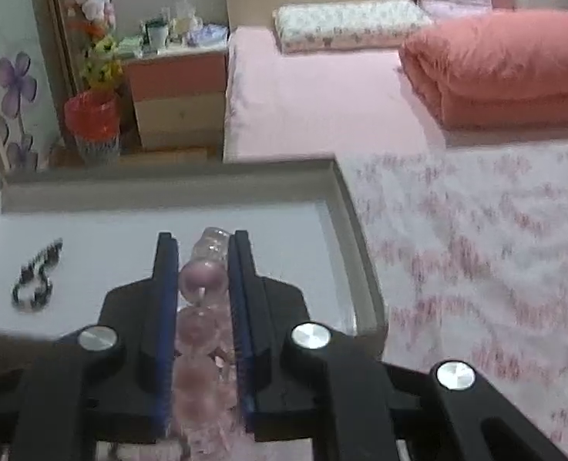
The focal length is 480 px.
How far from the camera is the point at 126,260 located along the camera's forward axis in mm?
358

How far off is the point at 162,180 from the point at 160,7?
200.6 centimetres

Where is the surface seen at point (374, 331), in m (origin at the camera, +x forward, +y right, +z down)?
(0.253, 0.050, 0.056)

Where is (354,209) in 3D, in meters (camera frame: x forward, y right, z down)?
(0.349, 0.052, -0.015)

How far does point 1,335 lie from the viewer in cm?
24.6

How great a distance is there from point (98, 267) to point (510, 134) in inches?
45.43

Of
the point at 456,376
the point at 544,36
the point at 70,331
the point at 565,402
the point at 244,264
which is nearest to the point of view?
the point at 456,376

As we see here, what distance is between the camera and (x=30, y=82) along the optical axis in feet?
5.927

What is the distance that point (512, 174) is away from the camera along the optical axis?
43.7 centimetres

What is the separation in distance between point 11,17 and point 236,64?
0.990 metres

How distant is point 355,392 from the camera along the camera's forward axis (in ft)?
0.240

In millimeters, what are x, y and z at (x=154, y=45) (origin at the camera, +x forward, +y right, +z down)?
(1934, -569, -815)

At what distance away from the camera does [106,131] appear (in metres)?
1.974

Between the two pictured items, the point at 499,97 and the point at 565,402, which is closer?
the point at 565,402

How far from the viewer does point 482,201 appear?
403mm

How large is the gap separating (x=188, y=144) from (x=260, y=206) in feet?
5.945

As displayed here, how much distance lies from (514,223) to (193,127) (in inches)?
73.99

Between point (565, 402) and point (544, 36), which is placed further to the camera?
point (544, 36)

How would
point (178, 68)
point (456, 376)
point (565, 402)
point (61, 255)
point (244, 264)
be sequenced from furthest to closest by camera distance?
point (178, 68)
point (61, 255)
point (565, 402)
point (244, 264)
point (456, 376)

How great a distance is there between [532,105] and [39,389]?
134.0cm

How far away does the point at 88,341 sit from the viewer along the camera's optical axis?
0.077m

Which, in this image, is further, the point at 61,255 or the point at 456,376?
the point at 61,255

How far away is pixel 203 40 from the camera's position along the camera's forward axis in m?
1.951
